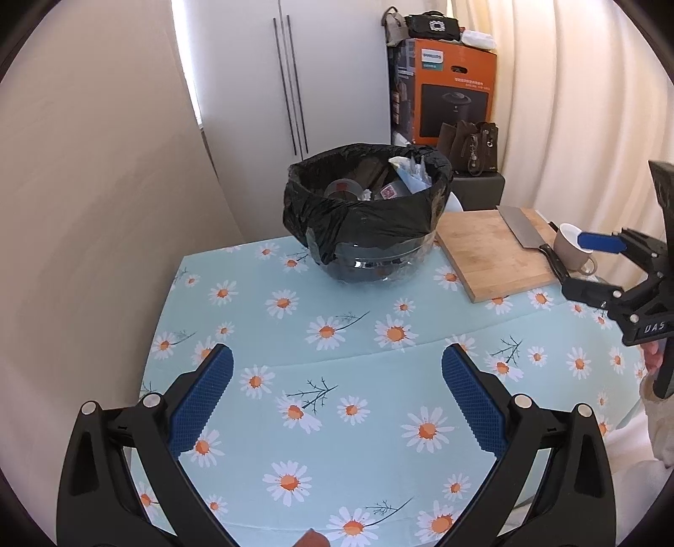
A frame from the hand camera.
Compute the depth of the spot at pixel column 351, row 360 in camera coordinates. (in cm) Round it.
36 cm

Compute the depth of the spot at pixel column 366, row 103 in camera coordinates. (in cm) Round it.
114 cm

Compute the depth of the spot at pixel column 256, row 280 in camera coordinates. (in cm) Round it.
49 cm

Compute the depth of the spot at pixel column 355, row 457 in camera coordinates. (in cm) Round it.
26 cm

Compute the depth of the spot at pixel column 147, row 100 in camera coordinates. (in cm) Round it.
43 cm

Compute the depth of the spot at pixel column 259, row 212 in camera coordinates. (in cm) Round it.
152 cm

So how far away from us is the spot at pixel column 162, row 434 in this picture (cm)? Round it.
5 cm

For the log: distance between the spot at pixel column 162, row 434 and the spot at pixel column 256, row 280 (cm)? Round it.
45 cm

